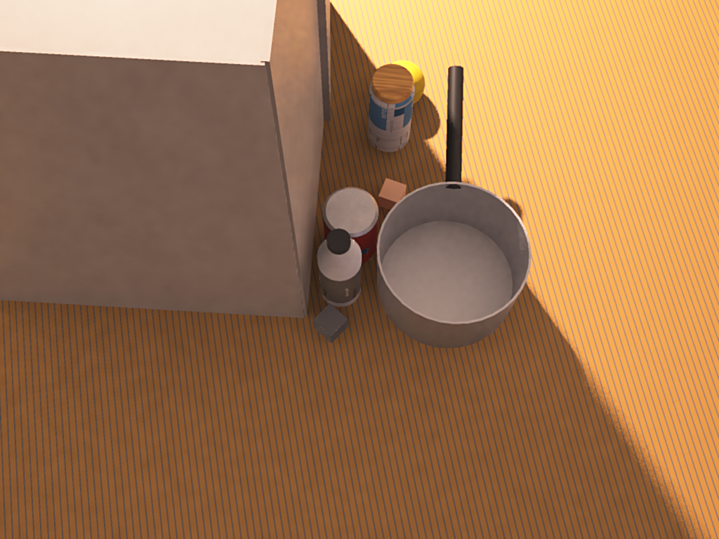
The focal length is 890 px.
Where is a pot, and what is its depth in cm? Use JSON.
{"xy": [451, 252], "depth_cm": 127.4}
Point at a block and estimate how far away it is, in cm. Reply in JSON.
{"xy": [330, 323], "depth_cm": 120.2}
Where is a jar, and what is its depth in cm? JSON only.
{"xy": [390, 107], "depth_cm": 121.9}
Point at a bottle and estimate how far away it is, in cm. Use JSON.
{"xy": [340, 268], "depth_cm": 112.8}
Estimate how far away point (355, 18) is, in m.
1.428
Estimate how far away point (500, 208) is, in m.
1.197
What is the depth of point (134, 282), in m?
1.148
